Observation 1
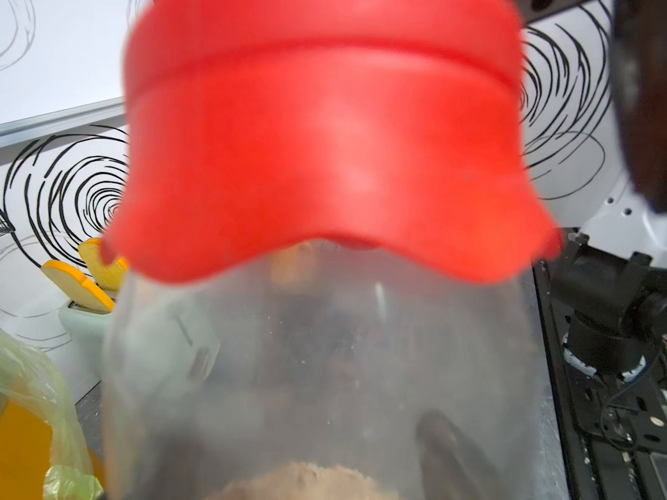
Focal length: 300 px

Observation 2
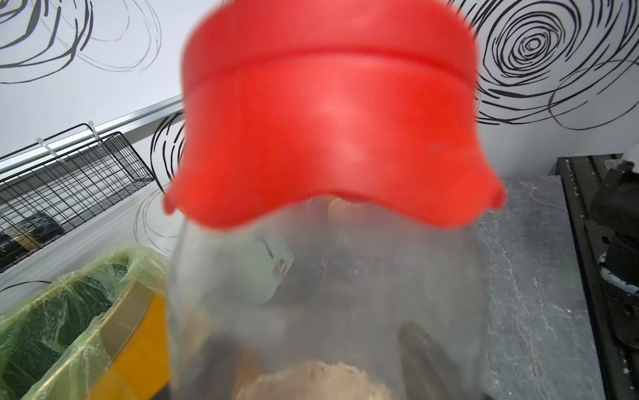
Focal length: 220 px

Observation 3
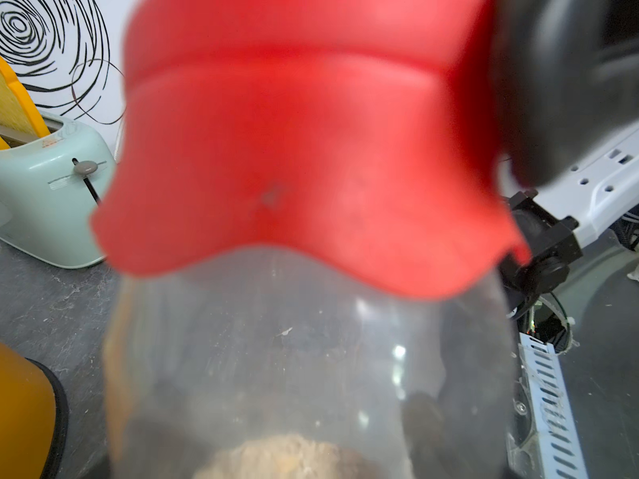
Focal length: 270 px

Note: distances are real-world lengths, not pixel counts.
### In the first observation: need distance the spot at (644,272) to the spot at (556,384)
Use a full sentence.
Going straight from the spot at (644,272) to the spot at (556,384) covers 15.5 centimeters.

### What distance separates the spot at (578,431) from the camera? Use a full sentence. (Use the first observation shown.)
Looking through the camera, the spot at (578,431) is about 33.7 centimeters away.

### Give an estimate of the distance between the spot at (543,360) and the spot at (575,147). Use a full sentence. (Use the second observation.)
The real-world distance between the spot at (543,360) and the spot at (575,147) is approximately 45.9 centimeters.

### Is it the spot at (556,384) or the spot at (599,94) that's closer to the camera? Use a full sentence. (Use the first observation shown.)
Of the spot at (556,384) and the spot at (599,94), the lower depth value goes to the spot at (556,384).

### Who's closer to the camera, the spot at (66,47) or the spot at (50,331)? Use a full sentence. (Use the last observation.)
Of the spot at (66,47) and the spot at (50,331), nearest the camera position is the spot at (50,331).

